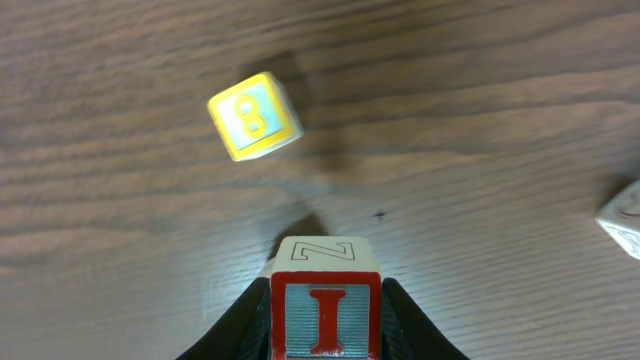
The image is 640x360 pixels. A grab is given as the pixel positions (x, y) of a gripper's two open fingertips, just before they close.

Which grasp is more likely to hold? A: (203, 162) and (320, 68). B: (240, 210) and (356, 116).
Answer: A

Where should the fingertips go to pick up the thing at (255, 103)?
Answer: [[218, 142], [312, 98]]

